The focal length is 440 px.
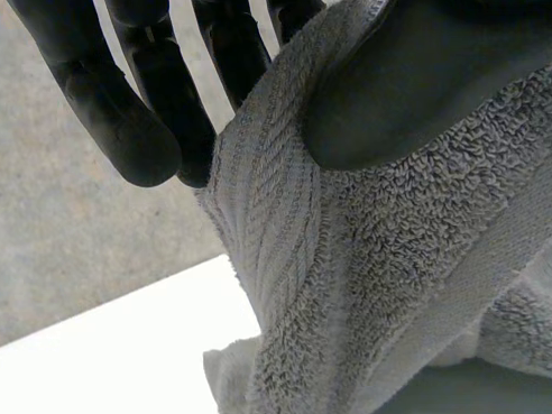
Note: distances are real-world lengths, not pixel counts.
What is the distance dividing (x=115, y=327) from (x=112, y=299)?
0.394 ft

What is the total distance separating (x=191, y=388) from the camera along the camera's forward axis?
0.367m

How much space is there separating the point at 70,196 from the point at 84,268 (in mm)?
109

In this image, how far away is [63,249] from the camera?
64.0 cm

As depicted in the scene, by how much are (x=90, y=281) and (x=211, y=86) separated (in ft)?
1.145

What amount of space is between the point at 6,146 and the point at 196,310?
1.168 ft

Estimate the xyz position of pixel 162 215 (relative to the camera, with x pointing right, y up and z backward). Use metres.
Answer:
(-0.176, -0.014, -0.684)

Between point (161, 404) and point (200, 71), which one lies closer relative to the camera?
point (161, 404)

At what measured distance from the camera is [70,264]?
646 millimetres

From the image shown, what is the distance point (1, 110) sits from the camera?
59.5 centimetres

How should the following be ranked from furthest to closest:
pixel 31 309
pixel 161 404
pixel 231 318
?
pixel 31 309
pixel 231 318
pixel 161 404

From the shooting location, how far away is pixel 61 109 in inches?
24.42

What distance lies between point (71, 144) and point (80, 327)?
0.257 meters

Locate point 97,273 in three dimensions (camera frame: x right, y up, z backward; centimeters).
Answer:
(-26.8, -9.9, -66.0)

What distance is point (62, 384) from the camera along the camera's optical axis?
0.451m

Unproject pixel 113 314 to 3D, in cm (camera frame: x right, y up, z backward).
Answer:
(-22.2, -14.7, -60.5)

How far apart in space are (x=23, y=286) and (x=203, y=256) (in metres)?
0.261

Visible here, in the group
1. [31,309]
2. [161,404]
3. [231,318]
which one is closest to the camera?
[161,404]

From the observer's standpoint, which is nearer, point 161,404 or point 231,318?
point 161,404

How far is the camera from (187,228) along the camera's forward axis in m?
0.699

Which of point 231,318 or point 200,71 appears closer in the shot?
point 231,318

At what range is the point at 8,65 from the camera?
0.592m

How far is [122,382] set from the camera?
1.362 feet
